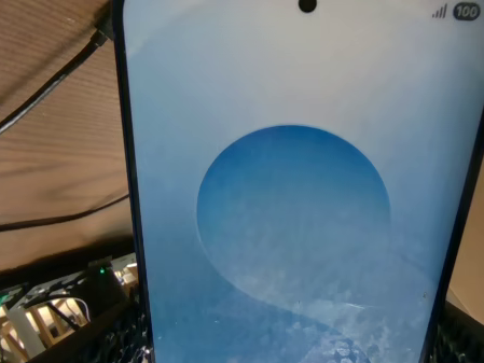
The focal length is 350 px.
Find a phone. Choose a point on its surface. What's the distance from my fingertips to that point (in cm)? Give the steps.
Where the fingertips would meet: pixel (284, 318), depth ≈ 9.5 cm
Phone: pixel (308, 106), depth ≈ 7.0 cm
Ahead = object depth − fingertip depth = 7.0 − 9.5 = -2.5 cm
Right of the fingertips ≈ 0.5 cm
Down from the fingertips ≈ -5.1 cm
Total distance = √(ahead² + right² + down²) = √((-2.5)² + 0.5² + (-5.1)²) = 5.7 cm
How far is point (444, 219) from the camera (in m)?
0.077
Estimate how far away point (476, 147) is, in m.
0.071
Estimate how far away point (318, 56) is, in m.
0.067
